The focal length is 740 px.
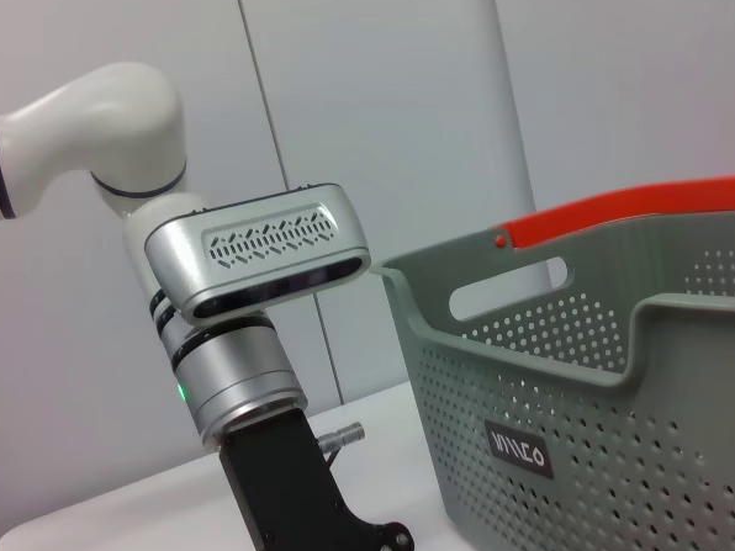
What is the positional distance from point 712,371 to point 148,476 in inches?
27.77

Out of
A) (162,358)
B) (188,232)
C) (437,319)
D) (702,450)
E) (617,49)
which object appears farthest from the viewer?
(162,358)

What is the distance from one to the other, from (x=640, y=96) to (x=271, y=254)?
44.0 cm

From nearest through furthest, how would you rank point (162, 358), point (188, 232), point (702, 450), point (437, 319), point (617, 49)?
point (702, 450) < point (188, 232) < point (437, 319) < point (617, 49) < point (162, 358)

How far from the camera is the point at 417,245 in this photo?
0.909 meters

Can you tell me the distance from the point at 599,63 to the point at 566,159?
0.406 feet

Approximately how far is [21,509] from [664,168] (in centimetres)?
74.0

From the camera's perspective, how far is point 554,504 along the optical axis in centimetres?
38.2

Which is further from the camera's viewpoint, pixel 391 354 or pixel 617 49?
pixel 391 354

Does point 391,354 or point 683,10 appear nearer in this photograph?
point 683,10

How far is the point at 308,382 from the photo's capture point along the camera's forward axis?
2.913ft

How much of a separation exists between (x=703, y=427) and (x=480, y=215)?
66.3cm

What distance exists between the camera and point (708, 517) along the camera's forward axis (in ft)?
0.951

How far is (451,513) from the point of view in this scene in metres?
0.525

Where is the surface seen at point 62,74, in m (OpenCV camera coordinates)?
(-0.313, -0.207, 0.772)

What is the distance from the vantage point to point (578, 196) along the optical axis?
2.710ft

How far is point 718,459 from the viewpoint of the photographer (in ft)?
0.910

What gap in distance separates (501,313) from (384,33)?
423mm

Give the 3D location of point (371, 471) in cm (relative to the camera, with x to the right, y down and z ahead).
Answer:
(0.4, 17.9, 68.4)

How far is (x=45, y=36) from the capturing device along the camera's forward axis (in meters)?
0.763

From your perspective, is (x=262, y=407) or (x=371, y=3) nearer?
(x=262, y=407)

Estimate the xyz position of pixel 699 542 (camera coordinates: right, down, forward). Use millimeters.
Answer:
(131, 105, 298)

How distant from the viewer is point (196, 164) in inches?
32.36
